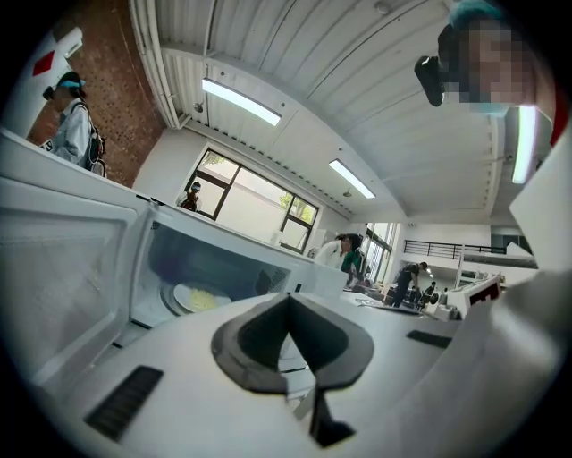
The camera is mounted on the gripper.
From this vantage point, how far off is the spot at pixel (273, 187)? About 3.16 metres.
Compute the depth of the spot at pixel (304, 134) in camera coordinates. Roughly 1.81 metres.
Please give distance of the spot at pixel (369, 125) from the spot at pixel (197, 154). About 2.95 metres.
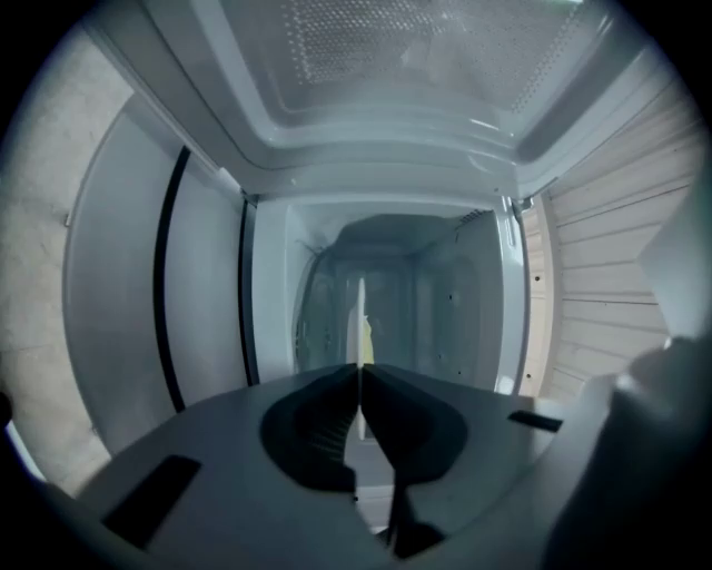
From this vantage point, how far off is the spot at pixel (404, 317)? About 0.33 metres.
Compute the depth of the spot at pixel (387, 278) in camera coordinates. Roughly 0.34 metres.
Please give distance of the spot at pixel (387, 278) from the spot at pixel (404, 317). About 0.09 metres.
